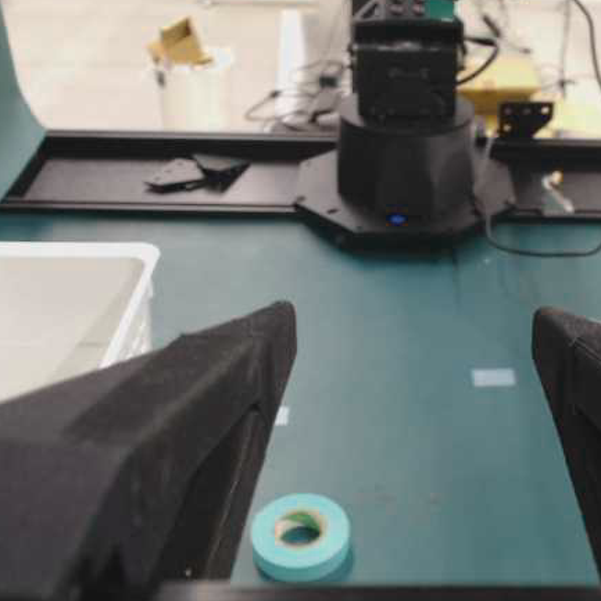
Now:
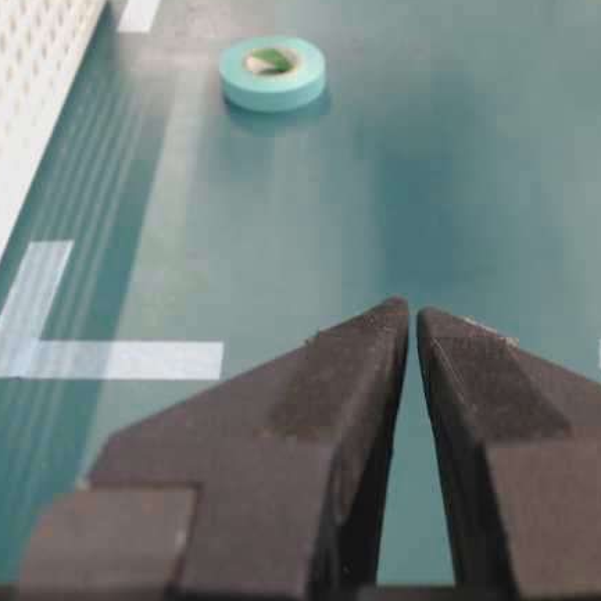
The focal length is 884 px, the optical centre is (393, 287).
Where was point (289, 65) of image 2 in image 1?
[317, 531]
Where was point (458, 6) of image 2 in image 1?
[473, 444]
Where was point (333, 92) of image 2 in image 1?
[358, 557]
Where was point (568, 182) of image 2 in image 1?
out of view
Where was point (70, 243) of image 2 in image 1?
out of view
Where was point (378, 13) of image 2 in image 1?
[399, 455]
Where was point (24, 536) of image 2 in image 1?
out of view
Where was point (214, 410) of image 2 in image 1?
on the gripper
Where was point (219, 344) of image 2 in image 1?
out of view
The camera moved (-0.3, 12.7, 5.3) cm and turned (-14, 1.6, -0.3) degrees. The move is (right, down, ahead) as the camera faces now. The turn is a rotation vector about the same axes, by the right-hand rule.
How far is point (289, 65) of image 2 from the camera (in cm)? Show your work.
In image 1: (317, 531)
Lens distortion: small
With the camera's turn undone = (317, 531) rotated by (14, -1.6, 0.3) degrees = (294, 309)
Disparity in y = 309 - 65 = 244 px
Pixels from centre = 309 - 287 = 22 px
Depth = (focal length · move down - pixels from centre · move ahead) / disparity = (884 · 12.7 - 22 · 5.3) / 244 = (11226.8 - 116.6) / 244 = 11110.2 / 244 = 45.5 cm
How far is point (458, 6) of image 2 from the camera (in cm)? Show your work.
In image 1: (473, 444)
Lens distortion: small
With the camera's turn undone = (473, 444) rotated by (14, -1.6, 0.3) degrees = (447, 227)
Disparity in y = 227 - 6 = 221 px
Pixels from centre = 227 - 287 = -60 px
Depth = (focal length · move down - pixels from centre · move ahead) / disparity = (884 · 12.7 - (-60) · 5.3) / 221 = (11226.8 - (-318)) / 221 = 11544.8 / 221 = 52.2 cm
